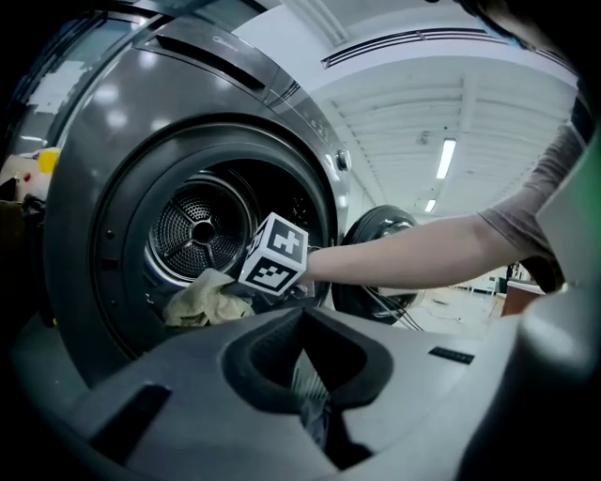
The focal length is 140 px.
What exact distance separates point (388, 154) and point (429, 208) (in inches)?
101.85

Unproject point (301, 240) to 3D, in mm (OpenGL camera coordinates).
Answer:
(1, -4, -193)

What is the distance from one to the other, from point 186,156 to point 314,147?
228 mm

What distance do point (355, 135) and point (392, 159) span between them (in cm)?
104.8

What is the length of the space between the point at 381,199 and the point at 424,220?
1.918 metres

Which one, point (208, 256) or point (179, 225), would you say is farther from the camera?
point (208, 256)

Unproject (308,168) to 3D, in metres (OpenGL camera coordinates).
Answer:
(0.015, 0.146, -0.282)

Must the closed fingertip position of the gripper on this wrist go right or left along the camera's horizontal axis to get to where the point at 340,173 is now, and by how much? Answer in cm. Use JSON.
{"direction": "right", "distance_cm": 10.3}

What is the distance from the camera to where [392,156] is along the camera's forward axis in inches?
97.16

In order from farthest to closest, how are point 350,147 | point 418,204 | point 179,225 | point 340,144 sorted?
1. point 418,204
2. point 350,147
3. point 179,225
4. point 340,144

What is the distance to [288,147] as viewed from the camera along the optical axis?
0.755 feet

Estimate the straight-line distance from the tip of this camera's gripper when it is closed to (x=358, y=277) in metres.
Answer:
0.097

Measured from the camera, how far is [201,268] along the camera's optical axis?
541 millimetres

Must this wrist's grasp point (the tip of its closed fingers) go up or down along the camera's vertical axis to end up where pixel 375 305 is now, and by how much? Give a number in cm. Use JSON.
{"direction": "down", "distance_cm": 15.8}

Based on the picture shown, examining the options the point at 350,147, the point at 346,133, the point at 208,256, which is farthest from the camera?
the point at 350,147

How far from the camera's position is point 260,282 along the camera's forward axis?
0.176m

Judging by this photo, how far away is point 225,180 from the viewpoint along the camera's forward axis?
55.0cm

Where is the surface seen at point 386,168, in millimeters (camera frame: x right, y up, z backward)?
(2074, 1685, -2953)

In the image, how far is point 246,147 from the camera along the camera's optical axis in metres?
0.175

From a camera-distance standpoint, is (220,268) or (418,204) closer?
(220,268)

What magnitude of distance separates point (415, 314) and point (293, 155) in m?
2.501

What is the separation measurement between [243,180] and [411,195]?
514.1 centimetres

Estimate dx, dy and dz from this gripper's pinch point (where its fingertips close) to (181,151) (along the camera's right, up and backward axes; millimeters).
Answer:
(-140, 149, -5)

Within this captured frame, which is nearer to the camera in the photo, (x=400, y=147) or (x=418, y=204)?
(x=400, y=147)

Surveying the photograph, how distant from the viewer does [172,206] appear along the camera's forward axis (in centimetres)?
42.5

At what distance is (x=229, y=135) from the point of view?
152mm

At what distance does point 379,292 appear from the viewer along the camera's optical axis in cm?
37.7
